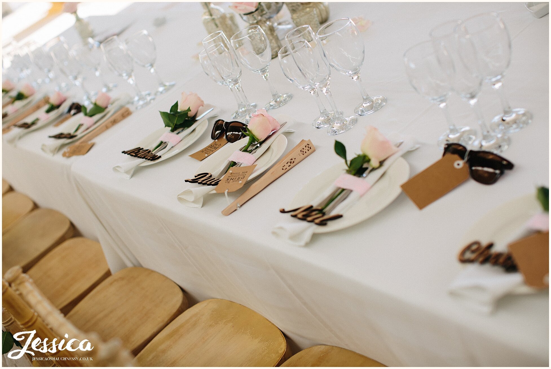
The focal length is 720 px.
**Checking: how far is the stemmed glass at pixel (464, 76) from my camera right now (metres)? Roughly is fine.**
The depth is 0.88 metres.

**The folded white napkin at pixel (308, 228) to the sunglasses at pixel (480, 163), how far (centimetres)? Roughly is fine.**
roughly 23 centimetres

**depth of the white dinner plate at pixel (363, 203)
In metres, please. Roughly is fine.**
Roughly 0.92 metres from the viewpoint.

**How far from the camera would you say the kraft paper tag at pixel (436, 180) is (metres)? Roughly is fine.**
Looks like 0.90 metres.

